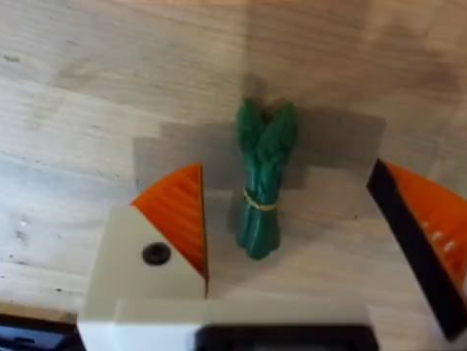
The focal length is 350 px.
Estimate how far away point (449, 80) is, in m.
0.195
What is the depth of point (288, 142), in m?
0.191
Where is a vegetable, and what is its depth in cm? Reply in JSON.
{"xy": [262, 180], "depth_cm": 20.2}
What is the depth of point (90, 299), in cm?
10.1
